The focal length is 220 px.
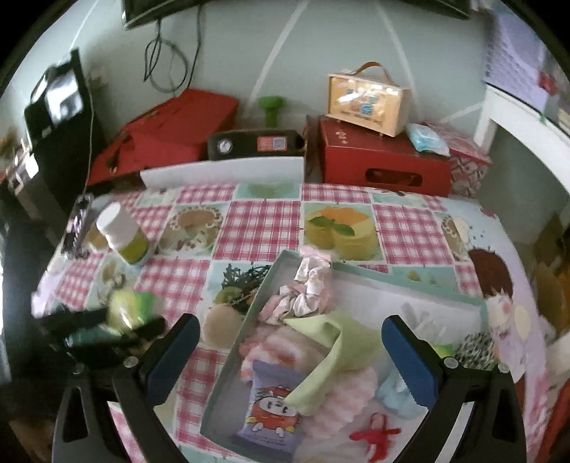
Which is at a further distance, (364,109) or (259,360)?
(364,109)

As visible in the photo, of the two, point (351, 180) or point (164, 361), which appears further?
point (351, 180)

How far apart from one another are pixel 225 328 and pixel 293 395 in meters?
0.11

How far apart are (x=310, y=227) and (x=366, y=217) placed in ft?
0.31

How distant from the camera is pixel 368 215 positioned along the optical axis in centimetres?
33.3

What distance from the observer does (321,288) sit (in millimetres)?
219

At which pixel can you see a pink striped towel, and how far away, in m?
[338,402], 0.159 m

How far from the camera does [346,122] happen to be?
509 mm

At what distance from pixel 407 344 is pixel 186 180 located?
1.626 feet

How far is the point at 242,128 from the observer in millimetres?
622

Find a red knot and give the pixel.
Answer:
[374, 435]

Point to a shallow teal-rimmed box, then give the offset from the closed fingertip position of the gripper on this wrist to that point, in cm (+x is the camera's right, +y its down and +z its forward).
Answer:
(246, 321), offset (-4.4, 3.3, 8.1)

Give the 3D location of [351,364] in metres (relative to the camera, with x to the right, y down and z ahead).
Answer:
(0.052, 0.094, 0.160)

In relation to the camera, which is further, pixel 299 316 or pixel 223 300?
pixel 223 300

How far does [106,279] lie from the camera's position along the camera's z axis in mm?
279

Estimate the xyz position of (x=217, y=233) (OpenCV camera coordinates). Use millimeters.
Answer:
(-110, -28, 327)

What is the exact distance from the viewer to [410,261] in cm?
27.7

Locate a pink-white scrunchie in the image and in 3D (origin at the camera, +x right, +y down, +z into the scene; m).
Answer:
(306, 289), at (0.019, 0.039, 0.226)

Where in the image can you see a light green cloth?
(331, 353)

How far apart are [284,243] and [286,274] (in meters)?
0.06

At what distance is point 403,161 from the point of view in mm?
410

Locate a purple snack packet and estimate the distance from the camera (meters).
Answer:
(274, 410), 0.144 meters

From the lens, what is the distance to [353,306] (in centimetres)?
24.1
